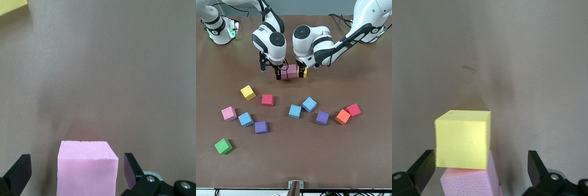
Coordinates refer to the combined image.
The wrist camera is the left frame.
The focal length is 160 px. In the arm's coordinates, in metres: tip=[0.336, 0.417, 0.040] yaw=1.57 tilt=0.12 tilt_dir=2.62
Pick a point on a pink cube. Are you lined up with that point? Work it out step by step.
Pink cube: at (87, 167)
Where the gripper would land: (77, 156)
Error right in the image: about 0.009 m
Error up in the image: about -0.004 m
Image right, in the arm's axes = (cos(yaw), sin(yaw)) = (cos(1.57), sin(1.57)) = (0.001, 1.000)
Image up, in the arm's axes = (-sin(yaw), cos(yaw)) = (-1.000, 0.001)
Move = error right * image right + error up * image up = 0.009 * (0.001, 1.000) + (-0.004) * (-1.000, 0.001) = (0.004, 0.009) m
Target = tip + move = (0.336, 0.417) + (0.004, 0.009) = (0.340, 0.426) m
Length of the move = sqrt(0.004^2 + 0.009^2) = 0.010 m
Lined up (within 0.02 m)? 0.010 < 0.02, so yes
